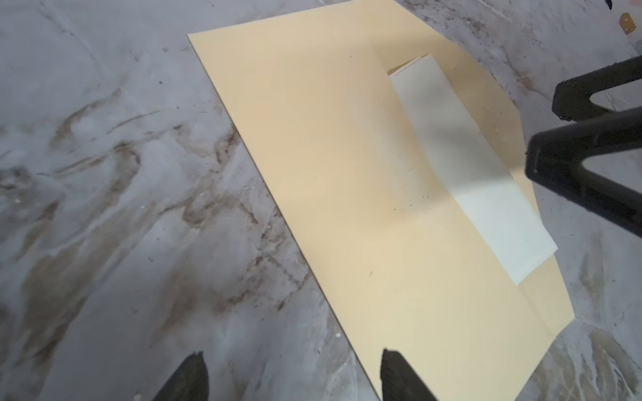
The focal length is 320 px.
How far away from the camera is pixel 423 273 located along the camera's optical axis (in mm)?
166

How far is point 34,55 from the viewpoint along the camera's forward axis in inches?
4.44

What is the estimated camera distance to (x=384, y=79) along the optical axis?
0.20m

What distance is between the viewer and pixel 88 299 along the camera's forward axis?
3.97 inches

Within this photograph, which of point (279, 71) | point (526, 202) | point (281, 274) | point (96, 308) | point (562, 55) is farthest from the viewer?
point (562, 55)

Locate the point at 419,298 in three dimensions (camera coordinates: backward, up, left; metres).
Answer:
(-0.160, -0.044, -0.047)

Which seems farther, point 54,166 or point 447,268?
point 447,268

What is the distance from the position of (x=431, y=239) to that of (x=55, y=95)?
0.588ft

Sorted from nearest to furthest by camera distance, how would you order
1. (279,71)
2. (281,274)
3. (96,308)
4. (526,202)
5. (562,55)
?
(96,308) → (281,274) → (279,71) → (526,202) → (562,55)

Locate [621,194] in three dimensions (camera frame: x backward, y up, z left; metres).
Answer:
(-0.104, 0.002, -0.090)

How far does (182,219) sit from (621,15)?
0.63 m

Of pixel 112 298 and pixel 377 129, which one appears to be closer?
pixel 112 298

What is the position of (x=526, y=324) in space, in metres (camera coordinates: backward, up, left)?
(-0.189, -0.064, -0.113)

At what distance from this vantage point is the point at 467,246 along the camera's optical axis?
0.19 meters

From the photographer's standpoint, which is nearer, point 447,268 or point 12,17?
point 12,17

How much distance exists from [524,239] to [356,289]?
12.8 centimetres

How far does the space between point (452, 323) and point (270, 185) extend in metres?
0.11

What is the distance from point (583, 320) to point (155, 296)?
249 millimetres

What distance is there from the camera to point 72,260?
10.1 centimetres

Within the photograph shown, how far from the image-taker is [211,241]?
124 millimetres

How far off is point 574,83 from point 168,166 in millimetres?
203

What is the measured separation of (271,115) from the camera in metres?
0.15

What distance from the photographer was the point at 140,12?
0.14m
